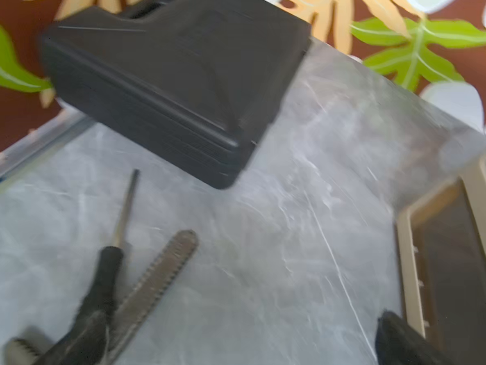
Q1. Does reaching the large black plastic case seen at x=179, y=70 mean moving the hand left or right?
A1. left

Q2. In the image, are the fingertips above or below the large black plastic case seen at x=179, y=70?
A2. below

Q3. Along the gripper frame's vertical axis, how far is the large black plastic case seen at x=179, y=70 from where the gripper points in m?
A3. 0.058 up

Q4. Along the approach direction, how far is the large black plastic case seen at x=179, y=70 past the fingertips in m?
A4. 0.174

